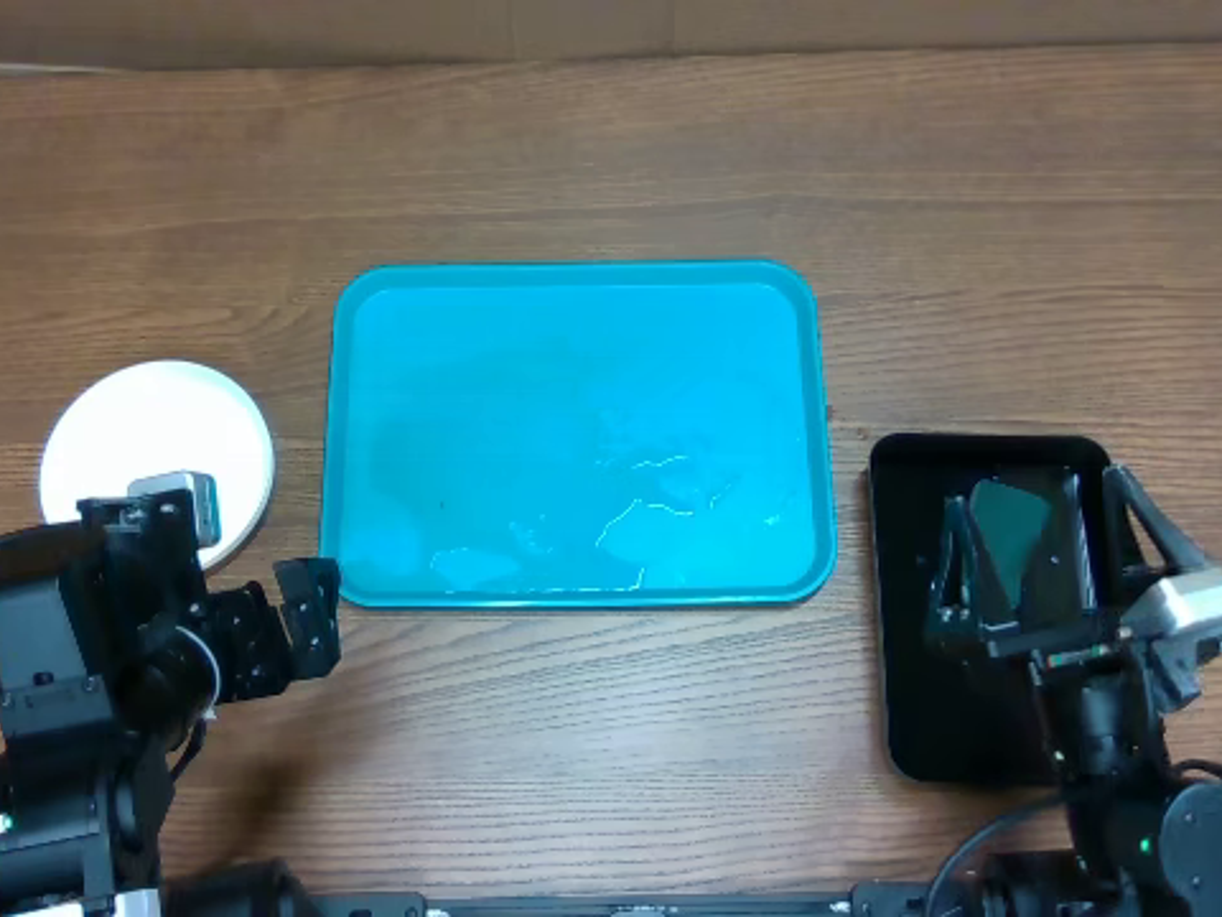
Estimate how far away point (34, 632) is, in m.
0.507
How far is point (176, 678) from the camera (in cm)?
58.5
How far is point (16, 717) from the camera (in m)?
0.516
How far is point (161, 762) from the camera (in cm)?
52.2
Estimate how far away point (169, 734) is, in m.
0.571
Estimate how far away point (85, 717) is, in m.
0.519
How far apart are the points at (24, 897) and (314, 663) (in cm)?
21.4
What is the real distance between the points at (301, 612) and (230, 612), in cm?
3.8
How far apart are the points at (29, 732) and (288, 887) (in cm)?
24.5
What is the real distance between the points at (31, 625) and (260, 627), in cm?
14.0
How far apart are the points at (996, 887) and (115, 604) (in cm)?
53.3
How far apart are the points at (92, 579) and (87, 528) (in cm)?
3.7
